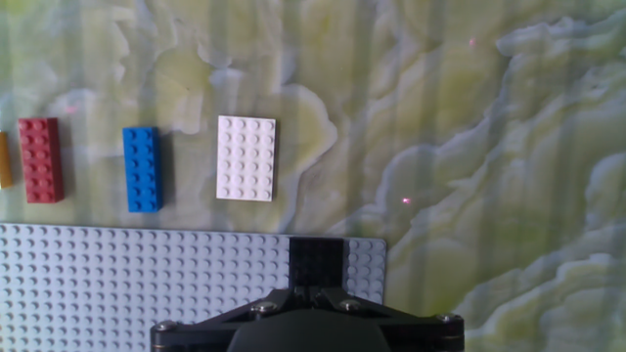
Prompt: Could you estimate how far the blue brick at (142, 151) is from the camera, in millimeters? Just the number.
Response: 243

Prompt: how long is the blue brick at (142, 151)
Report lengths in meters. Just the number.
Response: 0.047

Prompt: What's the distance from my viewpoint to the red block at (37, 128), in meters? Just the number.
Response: 0.241

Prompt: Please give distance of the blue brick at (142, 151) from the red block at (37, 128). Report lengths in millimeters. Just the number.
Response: 57

